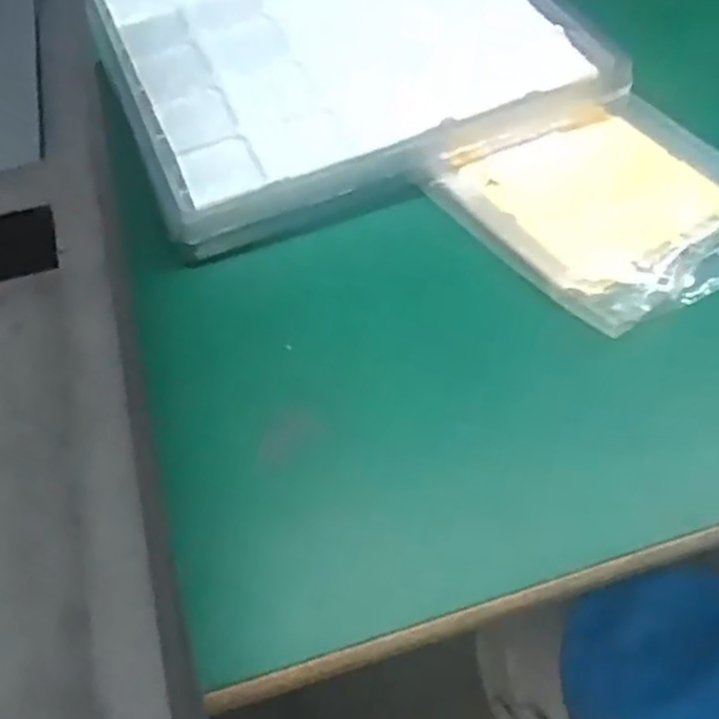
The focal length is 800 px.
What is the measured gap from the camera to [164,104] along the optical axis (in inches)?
15.65

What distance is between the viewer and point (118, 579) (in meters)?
0.163

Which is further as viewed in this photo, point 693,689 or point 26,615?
point 693,689

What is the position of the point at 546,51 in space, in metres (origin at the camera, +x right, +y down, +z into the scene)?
(0.099, -0.162, 0.423)

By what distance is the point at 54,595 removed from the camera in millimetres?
185

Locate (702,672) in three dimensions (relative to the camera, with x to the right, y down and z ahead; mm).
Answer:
(210, 191, 488)

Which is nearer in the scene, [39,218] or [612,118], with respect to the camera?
[39,218]

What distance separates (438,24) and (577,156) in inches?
5.04

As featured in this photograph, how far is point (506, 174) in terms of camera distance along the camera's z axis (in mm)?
370

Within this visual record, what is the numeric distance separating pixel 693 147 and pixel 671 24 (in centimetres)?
17.7

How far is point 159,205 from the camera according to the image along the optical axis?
1.161 ft

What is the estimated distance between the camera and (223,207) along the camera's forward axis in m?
0.346

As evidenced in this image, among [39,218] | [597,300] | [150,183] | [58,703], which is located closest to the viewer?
[58,703]

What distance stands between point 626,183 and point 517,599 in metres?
0.204

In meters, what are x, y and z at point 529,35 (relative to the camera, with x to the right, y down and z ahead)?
(0.091, -0.174, 0.431)

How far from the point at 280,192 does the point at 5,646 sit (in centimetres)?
22.6

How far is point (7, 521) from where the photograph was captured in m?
0.196

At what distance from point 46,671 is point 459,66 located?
14.88 inches

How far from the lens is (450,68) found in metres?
0.450

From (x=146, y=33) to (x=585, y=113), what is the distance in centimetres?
23.6

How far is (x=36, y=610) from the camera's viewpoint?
0.184 metres

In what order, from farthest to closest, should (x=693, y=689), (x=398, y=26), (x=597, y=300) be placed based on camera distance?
(x=693, y=689), (x=398, y=26), (x=597, y=300)
